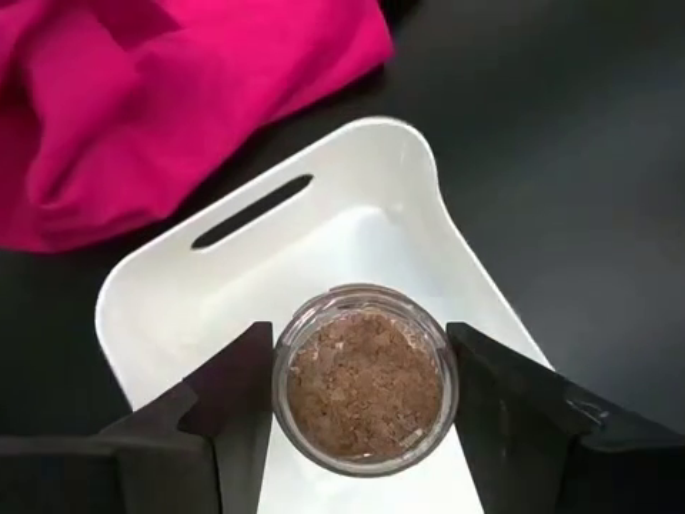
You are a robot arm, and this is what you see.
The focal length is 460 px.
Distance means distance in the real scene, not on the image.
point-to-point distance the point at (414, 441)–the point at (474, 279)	4 inches
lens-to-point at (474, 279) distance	8 inches
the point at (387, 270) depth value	10 inches
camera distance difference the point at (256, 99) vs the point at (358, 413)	5 inches
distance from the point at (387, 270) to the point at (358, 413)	6 inches
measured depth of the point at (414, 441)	4 inches
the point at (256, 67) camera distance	10 inches
